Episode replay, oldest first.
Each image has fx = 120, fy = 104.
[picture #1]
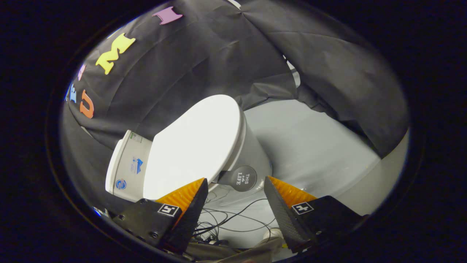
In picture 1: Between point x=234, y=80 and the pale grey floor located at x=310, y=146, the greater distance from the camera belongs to point x=234, y=80.
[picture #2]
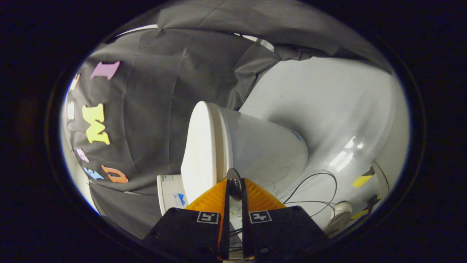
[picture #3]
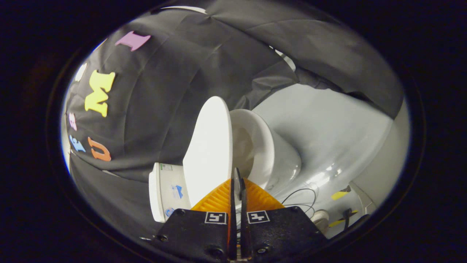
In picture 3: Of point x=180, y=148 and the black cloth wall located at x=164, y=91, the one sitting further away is point x=180, y=148.
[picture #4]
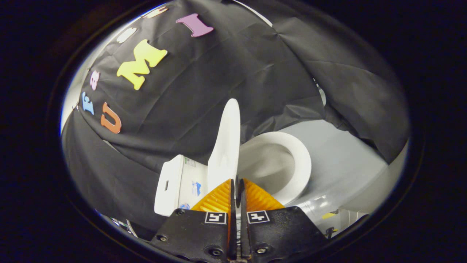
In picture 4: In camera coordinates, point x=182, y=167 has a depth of 466 mm.
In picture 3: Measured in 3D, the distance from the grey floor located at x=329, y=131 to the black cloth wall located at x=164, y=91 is 882 mm.
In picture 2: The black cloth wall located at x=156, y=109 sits 575 mm from the camera.
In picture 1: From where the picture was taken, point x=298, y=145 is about 480 mm away.
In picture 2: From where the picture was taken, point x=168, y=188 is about 425 mm away.
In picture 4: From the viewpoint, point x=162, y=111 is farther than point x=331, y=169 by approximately 158 mm.
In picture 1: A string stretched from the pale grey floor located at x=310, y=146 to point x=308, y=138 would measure 45 mm.
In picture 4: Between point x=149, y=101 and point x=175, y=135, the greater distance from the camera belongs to point x=175, y=135.
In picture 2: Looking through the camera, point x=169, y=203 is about 348 mm away.
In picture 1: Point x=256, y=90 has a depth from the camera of 727 mm.
